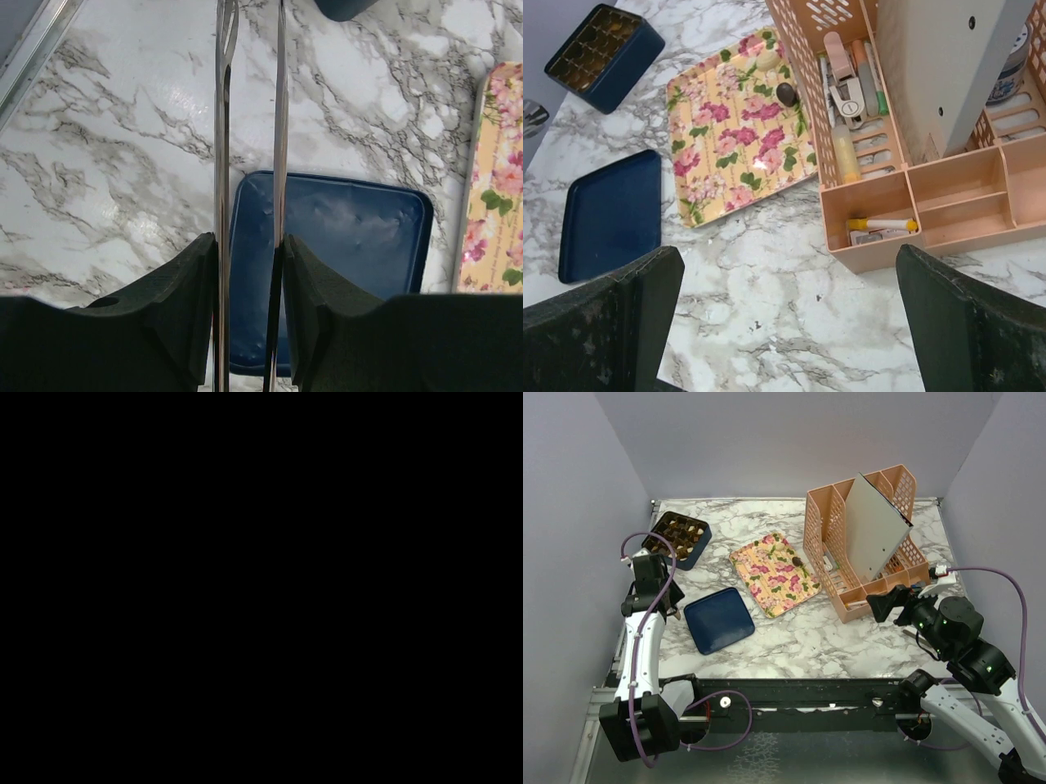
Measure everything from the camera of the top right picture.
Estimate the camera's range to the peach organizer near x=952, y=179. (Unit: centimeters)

35.4cm

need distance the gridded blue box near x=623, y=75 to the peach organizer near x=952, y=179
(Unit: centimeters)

59.9cm

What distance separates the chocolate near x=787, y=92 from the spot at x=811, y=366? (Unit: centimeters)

35.1cm

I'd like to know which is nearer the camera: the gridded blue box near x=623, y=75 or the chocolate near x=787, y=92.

the chocolate

